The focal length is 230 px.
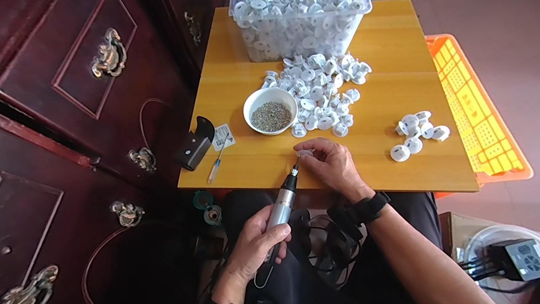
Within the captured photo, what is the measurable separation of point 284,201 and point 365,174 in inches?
7.21

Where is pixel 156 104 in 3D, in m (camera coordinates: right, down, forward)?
(-0.259, -0.109, 0.531)

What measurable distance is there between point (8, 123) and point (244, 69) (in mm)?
472

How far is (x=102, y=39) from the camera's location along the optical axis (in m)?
0.350

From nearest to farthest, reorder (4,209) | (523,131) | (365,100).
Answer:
(4,209), (365,100), (523,131)

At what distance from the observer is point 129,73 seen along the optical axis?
0.411 meters

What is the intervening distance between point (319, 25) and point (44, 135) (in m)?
0.519

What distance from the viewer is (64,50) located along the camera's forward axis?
0.290 metres

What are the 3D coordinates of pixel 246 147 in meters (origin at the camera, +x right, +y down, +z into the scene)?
(-0.053, -0.010, 0.516)

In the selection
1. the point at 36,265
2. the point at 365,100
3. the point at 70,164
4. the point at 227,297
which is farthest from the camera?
the point at 365,100

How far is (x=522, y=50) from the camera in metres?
1.267

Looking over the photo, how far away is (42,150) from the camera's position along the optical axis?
0.896 feet

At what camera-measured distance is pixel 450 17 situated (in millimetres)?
1413

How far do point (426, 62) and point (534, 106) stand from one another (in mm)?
972

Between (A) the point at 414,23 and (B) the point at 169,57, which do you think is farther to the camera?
(A) the point at 414,23

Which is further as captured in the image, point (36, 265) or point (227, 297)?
point (227, 297)

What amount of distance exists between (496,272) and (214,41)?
2.971ft

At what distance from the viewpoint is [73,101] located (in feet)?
1.006

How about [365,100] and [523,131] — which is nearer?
[365,100]

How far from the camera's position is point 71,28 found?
0.978ft

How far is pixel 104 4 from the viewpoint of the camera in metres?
0.351

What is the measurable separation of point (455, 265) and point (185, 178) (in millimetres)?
490

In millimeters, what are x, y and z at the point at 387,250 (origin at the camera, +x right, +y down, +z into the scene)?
(189, 157, 372)
